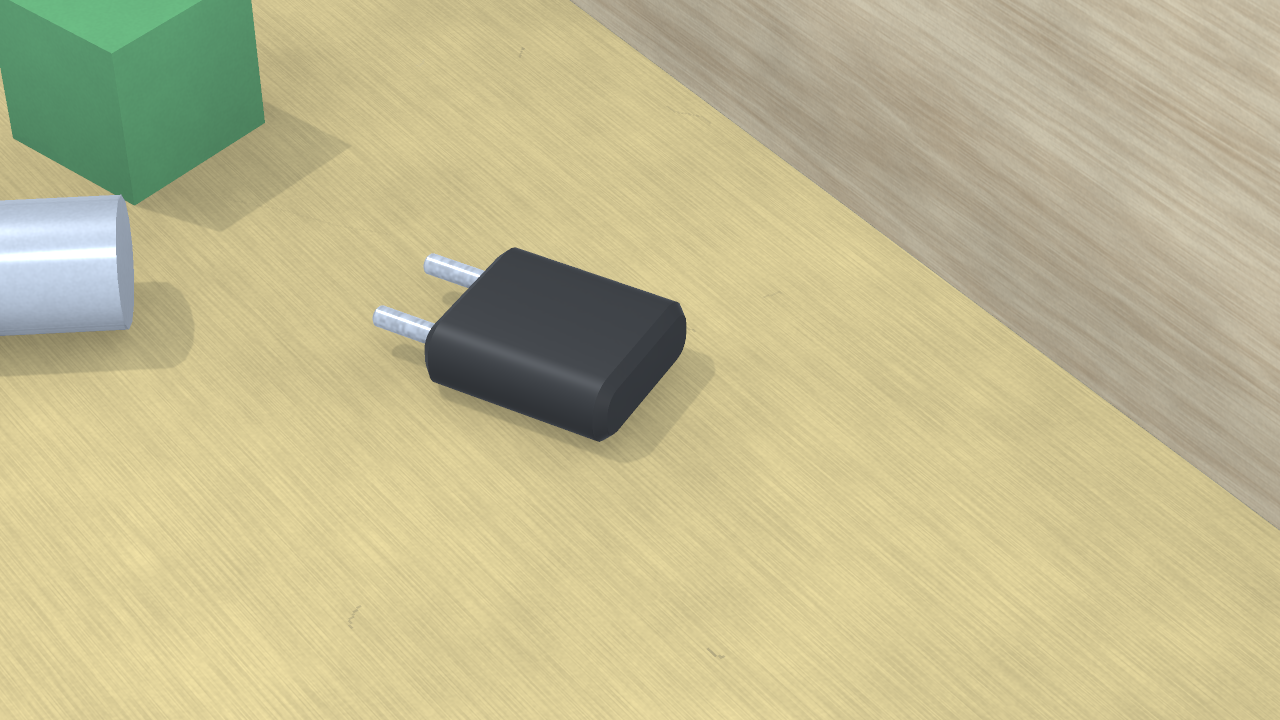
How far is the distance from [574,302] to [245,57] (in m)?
0.107

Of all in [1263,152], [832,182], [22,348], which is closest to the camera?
[1263,152]

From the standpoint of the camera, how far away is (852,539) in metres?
0.538

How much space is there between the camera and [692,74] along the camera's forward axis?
2.290 ft

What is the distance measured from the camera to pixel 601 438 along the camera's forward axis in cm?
55.6

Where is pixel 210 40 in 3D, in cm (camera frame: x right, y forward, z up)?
(-9.1, 61.6, 6.8)

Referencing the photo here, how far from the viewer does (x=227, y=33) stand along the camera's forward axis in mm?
619

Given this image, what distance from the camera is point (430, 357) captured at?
0.564 meters

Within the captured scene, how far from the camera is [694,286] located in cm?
59.6

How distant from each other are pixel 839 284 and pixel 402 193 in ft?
0.318

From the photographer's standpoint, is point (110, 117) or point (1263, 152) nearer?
point (1263, 152)

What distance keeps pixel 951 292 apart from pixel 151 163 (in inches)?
6.73

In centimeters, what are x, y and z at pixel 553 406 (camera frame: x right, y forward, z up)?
(-1.6, 55.5, -0.9)

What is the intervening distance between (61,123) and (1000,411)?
0.689 ft

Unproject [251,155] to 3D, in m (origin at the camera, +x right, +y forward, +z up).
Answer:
(-0.084, 0.632, 0.044)

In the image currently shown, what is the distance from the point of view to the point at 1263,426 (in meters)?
0.574

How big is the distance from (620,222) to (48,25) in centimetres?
12.6

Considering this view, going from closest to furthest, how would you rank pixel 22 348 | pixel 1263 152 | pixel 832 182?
pixel 1263 152
pixel 22 348
pixel 832 182

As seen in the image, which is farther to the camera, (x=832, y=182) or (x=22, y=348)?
(x=832, y=182)

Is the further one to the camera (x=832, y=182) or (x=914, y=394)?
(x=832, y=182)

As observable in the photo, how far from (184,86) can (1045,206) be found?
18.3cm

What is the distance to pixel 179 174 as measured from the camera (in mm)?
626

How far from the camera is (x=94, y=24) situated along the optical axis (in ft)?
1.973
